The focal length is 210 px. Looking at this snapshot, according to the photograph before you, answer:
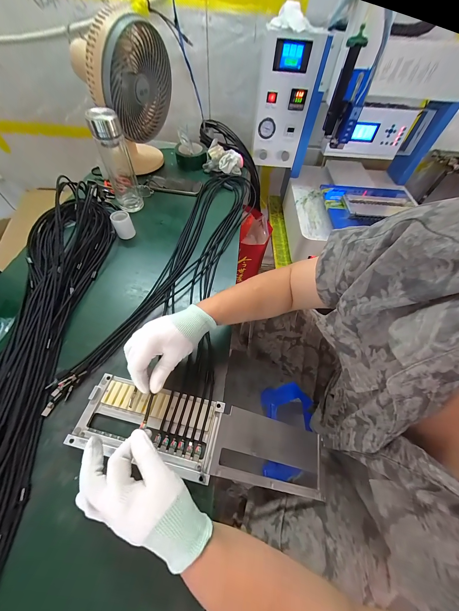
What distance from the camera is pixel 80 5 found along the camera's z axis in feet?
2.442

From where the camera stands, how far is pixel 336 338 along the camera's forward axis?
0.941 ft

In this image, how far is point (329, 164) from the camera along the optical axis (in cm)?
83.1

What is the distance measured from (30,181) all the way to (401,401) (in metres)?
1.805

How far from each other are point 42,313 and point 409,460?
20.80 inches

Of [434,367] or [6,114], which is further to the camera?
[6,114]

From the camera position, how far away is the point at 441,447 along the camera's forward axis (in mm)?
168

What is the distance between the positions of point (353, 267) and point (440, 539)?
0.796ft

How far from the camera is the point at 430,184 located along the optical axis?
1.021 metres

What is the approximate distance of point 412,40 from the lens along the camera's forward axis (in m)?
0.591

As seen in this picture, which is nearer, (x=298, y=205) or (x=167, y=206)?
(x=167, y=206)

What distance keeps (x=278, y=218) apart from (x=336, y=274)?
0.711 m

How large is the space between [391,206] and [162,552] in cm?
91.2

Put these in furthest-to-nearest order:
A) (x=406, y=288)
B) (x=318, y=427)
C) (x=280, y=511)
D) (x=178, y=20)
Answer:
(x=178, y=20)
(x=318, y=427)
(x=280, y=511)
(x=406, y=288)

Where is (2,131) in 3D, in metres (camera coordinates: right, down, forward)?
(-1.086, -0.834, 1.013)

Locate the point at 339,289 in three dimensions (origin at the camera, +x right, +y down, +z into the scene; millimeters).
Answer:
(145, -21, 278)

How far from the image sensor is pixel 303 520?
0.306m

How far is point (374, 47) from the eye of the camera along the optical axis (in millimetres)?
529

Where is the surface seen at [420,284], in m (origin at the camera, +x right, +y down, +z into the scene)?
(0.159, -0.017, 0.176)

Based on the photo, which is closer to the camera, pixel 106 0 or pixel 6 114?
pixel 106 0

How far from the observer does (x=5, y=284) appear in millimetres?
442

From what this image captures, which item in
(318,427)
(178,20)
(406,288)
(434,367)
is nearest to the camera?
(434,367)

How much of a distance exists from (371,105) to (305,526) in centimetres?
107.3
